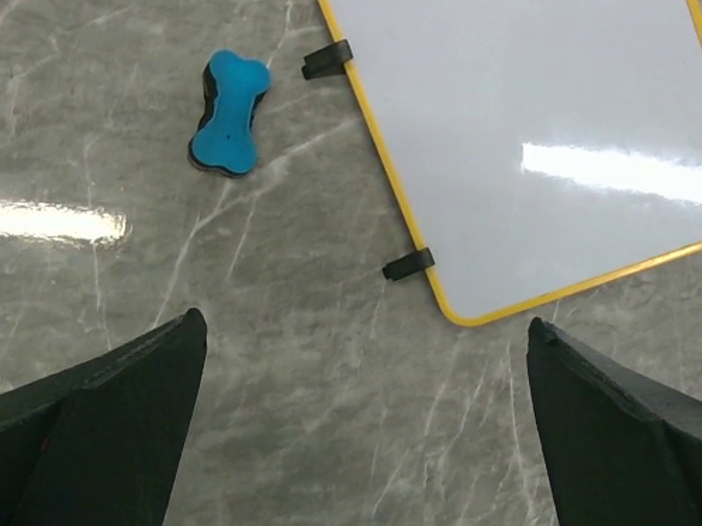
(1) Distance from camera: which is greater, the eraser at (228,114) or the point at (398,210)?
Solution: The point at (398,210)
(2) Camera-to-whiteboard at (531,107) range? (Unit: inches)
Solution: Roughly 13.6 in
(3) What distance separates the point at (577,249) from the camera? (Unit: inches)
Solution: Roughly 13.8 in
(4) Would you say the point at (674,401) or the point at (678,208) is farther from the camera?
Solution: The point at (678,208)
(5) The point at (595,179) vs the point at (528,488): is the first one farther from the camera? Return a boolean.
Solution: False
